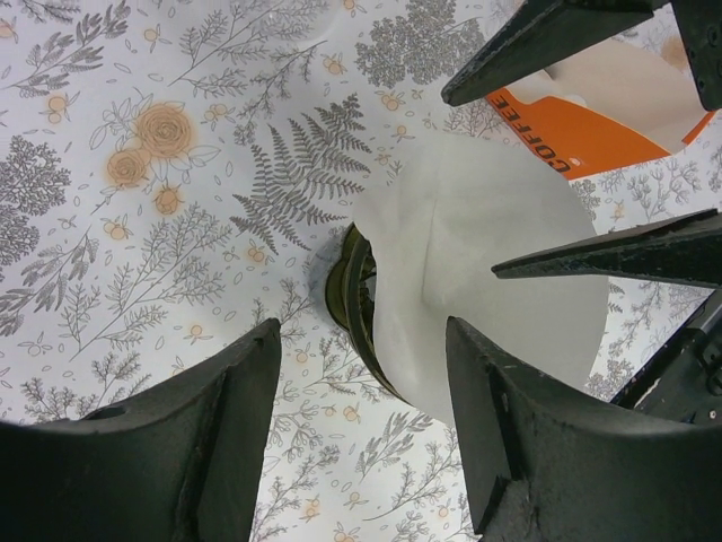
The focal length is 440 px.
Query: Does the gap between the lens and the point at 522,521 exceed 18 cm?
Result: No.
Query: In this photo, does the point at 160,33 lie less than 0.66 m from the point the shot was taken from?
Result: Yes.
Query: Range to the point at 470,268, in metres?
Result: Around 0.190 m.
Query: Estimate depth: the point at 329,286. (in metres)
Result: I'd say 0.383 m.
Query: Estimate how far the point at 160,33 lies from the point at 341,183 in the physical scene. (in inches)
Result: roughly 7.4 in
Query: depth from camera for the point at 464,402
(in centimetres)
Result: It's roughly 12.3 cm from the lens.
